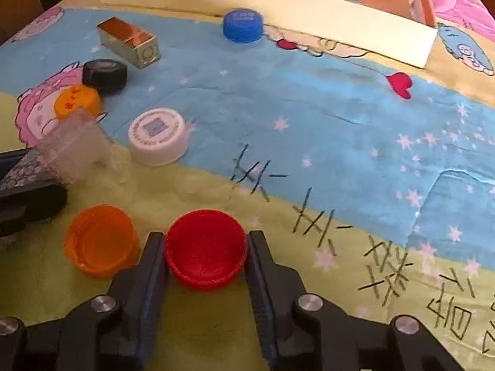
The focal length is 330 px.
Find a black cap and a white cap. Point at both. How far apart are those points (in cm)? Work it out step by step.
Black cap: at (106, 75), depth ~ 18.8 cm
White cap: at (159, 135), depth ~ 15.7 cm
Gap in the image plane ~ 5.5 cm
Depth gap = 18.8 - 15.7 = 3.1 cm
Distance = sqrt(gap in the image plane**2 + depth gap**2) = sqrt(5.5**2 + 3.1**2) = 6.3 cm
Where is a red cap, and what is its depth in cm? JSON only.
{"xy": [206, 242], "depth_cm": 12.2}
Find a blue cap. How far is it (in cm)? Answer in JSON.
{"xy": [242, 25], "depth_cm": 21.6}
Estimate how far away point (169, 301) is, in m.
0.118
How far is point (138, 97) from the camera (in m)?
0.194
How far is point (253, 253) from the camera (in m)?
0.106
